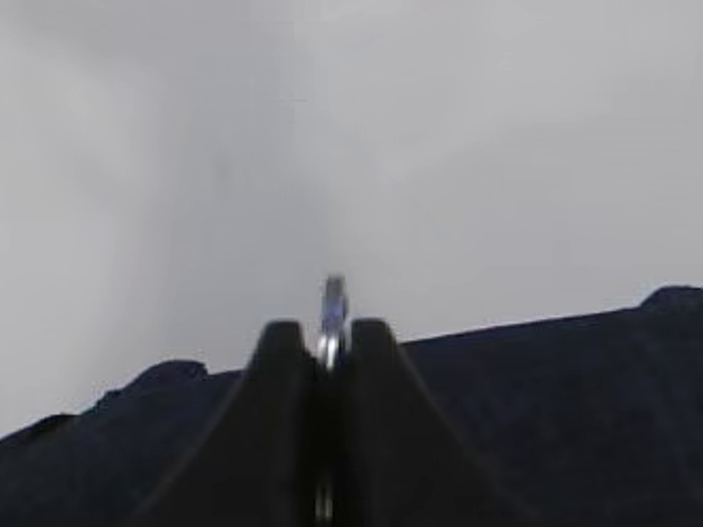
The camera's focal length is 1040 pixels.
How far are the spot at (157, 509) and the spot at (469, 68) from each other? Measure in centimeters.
46.4 cm
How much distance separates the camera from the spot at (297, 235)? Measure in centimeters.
45.5 cm
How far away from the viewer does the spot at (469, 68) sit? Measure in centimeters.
52.4 cm
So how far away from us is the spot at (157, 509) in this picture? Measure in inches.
3.2 in
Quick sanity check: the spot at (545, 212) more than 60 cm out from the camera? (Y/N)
N
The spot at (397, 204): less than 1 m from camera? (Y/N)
Y
